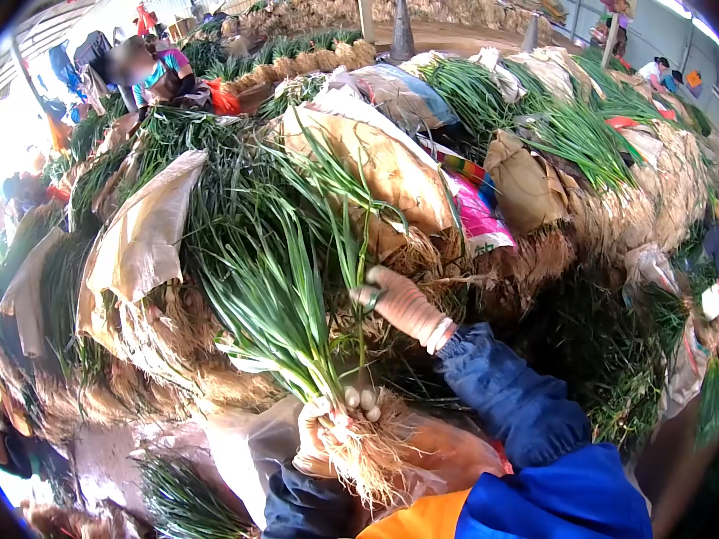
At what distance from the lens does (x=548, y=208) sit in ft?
1.873

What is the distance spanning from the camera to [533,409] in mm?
245

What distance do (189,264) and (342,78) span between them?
762 mm

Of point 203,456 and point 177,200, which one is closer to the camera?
point 177,200

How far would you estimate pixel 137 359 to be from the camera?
0.422 m

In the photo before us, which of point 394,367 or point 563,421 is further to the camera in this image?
point 394,367

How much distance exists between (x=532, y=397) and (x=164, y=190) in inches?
31.14

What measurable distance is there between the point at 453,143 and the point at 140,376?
1.149 m

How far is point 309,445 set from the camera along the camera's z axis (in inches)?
12.07

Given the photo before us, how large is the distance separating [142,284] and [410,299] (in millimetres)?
467

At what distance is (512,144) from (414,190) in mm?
435

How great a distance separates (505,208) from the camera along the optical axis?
0.633 m

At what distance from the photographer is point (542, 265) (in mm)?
610

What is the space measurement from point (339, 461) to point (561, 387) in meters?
0.288

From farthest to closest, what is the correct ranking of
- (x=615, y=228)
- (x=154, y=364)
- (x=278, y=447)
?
(x=615, y=228), (x=154, y=364), (x=278, y=447)

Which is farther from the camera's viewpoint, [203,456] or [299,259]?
[203,456]

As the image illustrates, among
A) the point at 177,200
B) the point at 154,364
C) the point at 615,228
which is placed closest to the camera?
the point at 154,364

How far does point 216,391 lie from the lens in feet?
1.576

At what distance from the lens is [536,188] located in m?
0.591

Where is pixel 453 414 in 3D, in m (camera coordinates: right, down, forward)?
(0.224, 0.349, 0.571)

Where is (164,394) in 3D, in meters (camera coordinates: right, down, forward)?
(-0.548, 0.350, 0.573)

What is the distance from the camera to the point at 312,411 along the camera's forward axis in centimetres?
30.4

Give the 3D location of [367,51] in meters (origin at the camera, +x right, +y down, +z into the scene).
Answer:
(0.054, -1.616, 1.574)
